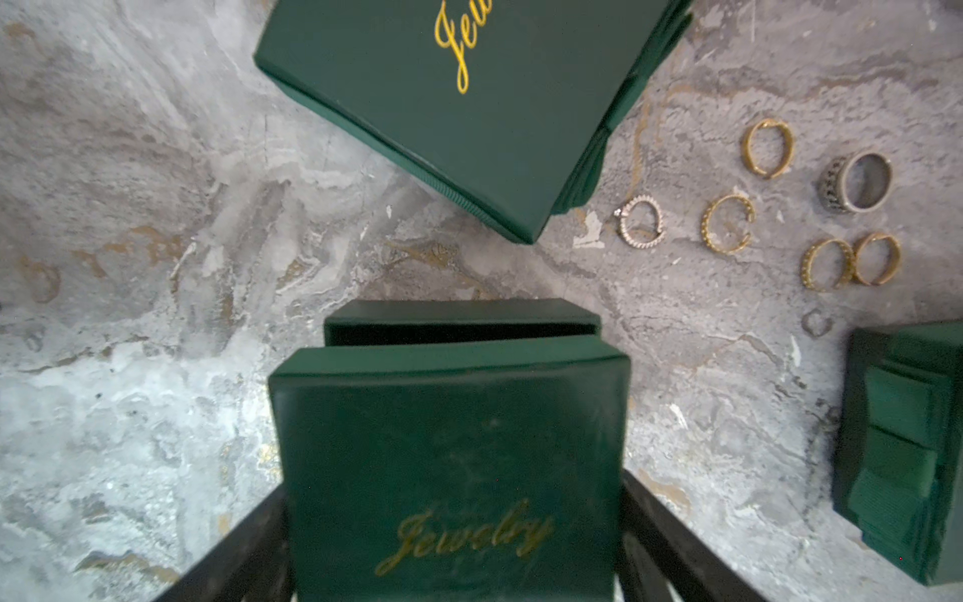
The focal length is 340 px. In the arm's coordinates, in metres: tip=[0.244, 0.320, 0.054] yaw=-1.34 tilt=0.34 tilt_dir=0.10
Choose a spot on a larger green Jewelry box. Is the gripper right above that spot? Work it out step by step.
Larger green Jewelry box: at (489, 93)
Going straight down, the gripper lands at: (464, 489)
Offset right in the image ≈ 0.005 m
Offset up in the image ≈ 0.100 m
Image right, in the arm's axes = (cos(yaw), sin(yaw)) = (cos(-1.34), sin(-1.34)) = (0.229, -0.973)
Image up, in the arm's axes = (-sin(yaw), cos(yaw)) = (0.973, 0.229)
Move = offset right * image right + offset up * image up = 0.005 * (0.229, -0.973) + 0.100 * (0.973, 0.229) = (0.098, 0.018) m
Goal = tip + move = (0.244, 0.320) + (0.098, 0.018) = (0.342, 0.338) m
Length of the move = sqrt(0.098^2 + 0.018^2) = 0.100 m
Lined up (within 0.02 m)? 0.100 >= 0.02, so no
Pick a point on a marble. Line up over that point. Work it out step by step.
Marble: at (198, 216)
Going straight down, the gripper lands at: (464, 489)
Offset right in the image ≈ -0.095 m
Offset up in the image ≈ 0.074 m
Image right, in the arm's axes = (cos(yaw), sin(yaw)) = (cos(-1.34), sin(-1.34)) = (0.229, -0.973)
Image up, in the arm's axes = (-sin(yaw), cos(yaw)) = (0.973, 0.229)
Move = offset right * image right + offset up * image up = -0.095 * (0.229, -0.973) + 0.074 * (0.973, 0.229) = (0.050, 0.109) m
Goal = tip + move = (0.244, 0.320) + (0.050, 0.109) = (0.294, 0.429) m
Length of the move = sqrt(0.050^2 + 0.109^2) = 0.120 m
Lined up before the move (within 0.02 m)? 0.120 >= 0.02, so no
